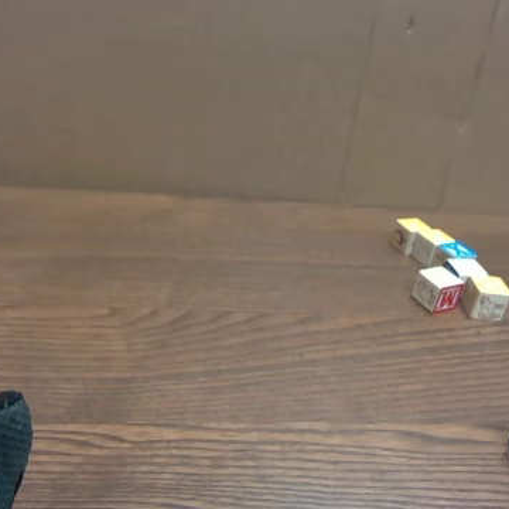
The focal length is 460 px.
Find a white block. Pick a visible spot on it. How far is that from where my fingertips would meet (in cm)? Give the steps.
Where the fingertips would meet: pixel (261, 418), depth ≈ 9.5 cm
White block: pixel (487, 294), depth ≈ 41.2 cm
Forward = object depth − fingertip depth = 41.2 − 9.5 = 31.7 cm
Right of the fingertips ≈ 20.0 cm
Down from the fingertips ≈ 0.2 cm
Distance = √(forward² + right² + down²) = √(31.7² + 20.0² + 0.2²) = 37.5 cm
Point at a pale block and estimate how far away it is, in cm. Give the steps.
Location: (437, 291)
Edge pixels: (417, 277), (457, 302)
Size in pixels = √((457 − 417)² + (302 − 277)²) = 47 px
Actual size ≈ 4.3 cm
Distance = focal length × actual size / size in pixels = 460 × 4.3 / 47 = 42.1 cm
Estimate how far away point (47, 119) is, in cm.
56.9
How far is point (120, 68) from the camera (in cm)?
54.3
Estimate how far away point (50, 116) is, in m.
0.567
